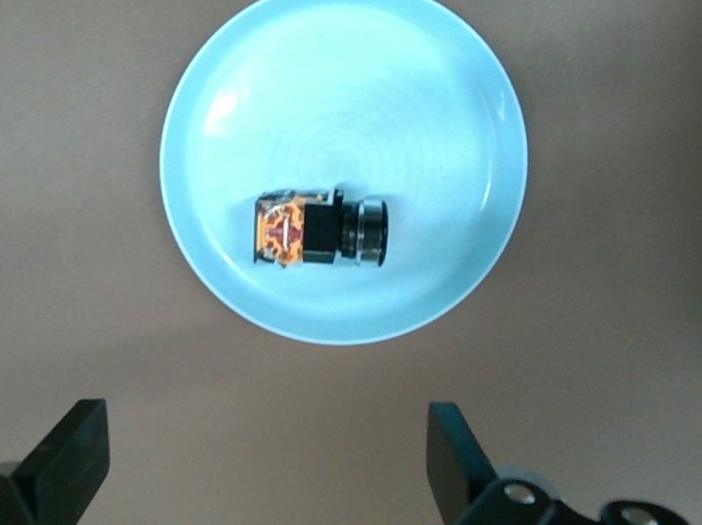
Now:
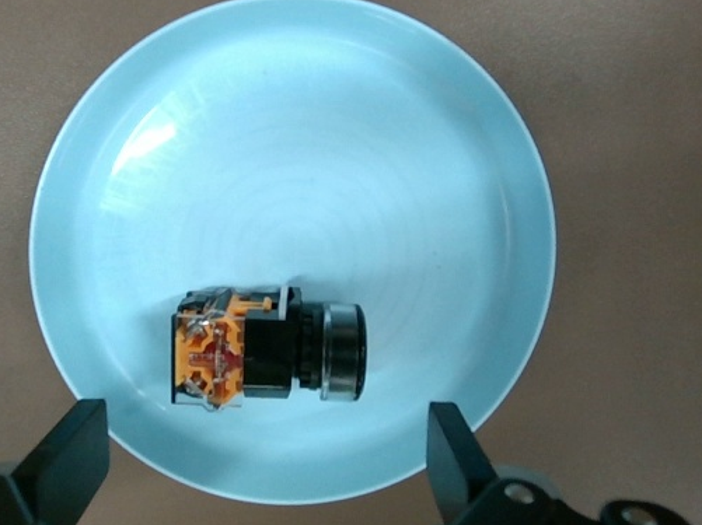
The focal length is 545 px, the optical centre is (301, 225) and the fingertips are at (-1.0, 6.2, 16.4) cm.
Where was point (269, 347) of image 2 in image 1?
[320, 224]
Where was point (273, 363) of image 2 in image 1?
[324, 236]
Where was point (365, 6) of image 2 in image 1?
out of view
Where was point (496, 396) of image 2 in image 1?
[483, 270]
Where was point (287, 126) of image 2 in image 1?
[336, 74]
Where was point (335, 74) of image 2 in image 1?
[371, 37]
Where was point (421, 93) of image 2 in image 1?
[432, 50]
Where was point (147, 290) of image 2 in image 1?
[235, 191]
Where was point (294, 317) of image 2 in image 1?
[339, 203]
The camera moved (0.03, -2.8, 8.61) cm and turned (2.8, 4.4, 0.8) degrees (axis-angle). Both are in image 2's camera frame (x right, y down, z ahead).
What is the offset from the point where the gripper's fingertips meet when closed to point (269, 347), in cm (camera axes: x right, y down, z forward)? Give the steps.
Same point in image 1: (320, 224)
Lens distortion: small
Corrected for the turn = (320, 224) rotated by (-2.8, -4.4, -0.8) degrees = (278, 251)
Shift in y = 251 - 347 = -96 px
Pixels from centre = 251 - 225 = 26 px
Depth = (focal length * move down - pixels from centre * move ahead) / shift = (545 * (-2.8) - 26 * 8.61) / (-96) = (-1526 - 223.86) / (-96) = -1749.86 / (-96) = 18.2 cm
Right of the camera = (x - centre x) * depth / focal length = (269 - 301) * 18.2 / 545 = -1.1 cm
Down from the camera = (y - centre y) * depth / focal length = (347 - 225) * 18.2 / 545 = 4.1 cm
Offset = (right, down, depth) - fingertips = (-1.1, 4.1, 18.2) - (-1.0, 6.2, 16.4) = (-0.1, -2.1, 1.8) cm
Between the fingers? no
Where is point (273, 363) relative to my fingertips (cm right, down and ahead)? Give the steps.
Same point in image 1: (324, 236)
Lens distortion: small
Corrected for the turn = (324, 236) rotated by (-2.8, -4.4, -0.8) degrees = (282, 263)
Shift in y = 263 - 363 = -100 px
Pixels from centre = 263 - 225 = 38 px
Depth = (focal length * move down - pixels from centre * move ahead) / shift = (545 * (-2.8) - 38 * 8.61) / (-100) = (-1526 - 327.18) / (-100) = -1853.18 / (-100) = 18.5 cm
Right of the camera = (x - centre x) * depth / focal length = (273 - 301) * 18.5 / 545 = -1.0 cm
Down from the camera = (y - centre y) * depth / focal length = (363 - 225) * 18.5 / 545 = 4.7 cm
Offset = (right, down, depth) - fingertips = (-1.0, 4.7, 18.5) - (-1.0, 6.2, 16.4) = (0.0, -1.5, 2.1) cm
Between the fingers? no
